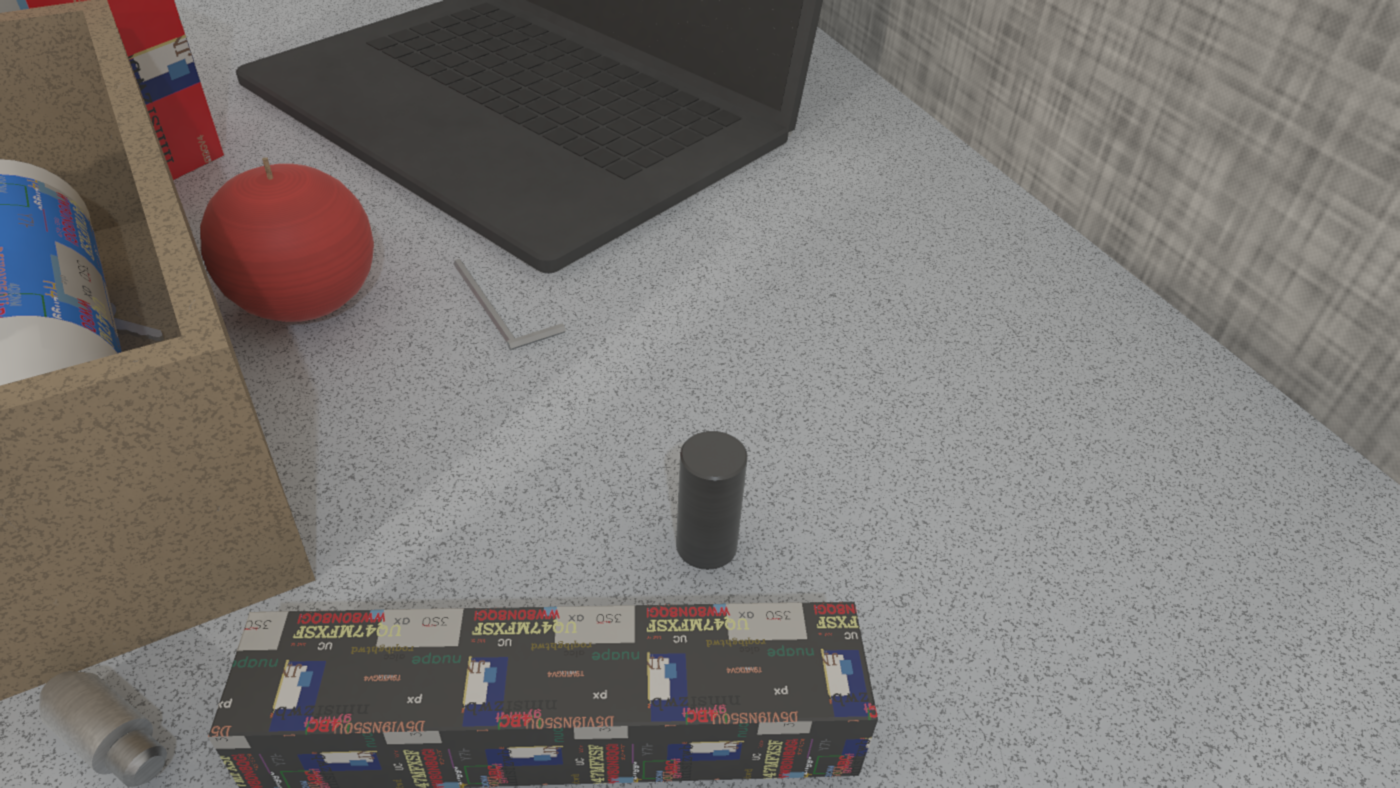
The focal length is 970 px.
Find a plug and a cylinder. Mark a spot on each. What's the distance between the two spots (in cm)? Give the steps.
Plug: pixel (101, 727), depth ≈ 31.2 cm
Cylinder: pixel (710, 499), depth ≈ 36.3 cm
Offset across the image ≈ 20.7 cm
Depth offset = 36.3 − 31.2 = 5.1 cm
Distance = √(offset across the image² + depth offset²) = √(20.7² + 5.1²) = 21.3 cm
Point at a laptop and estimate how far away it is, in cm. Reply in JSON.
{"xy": [553, 107], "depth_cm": 64.7}
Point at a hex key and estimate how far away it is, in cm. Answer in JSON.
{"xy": [498, 319], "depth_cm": 49.6}
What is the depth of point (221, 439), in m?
0.319
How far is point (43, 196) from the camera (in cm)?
44.7
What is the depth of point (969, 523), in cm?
41.7
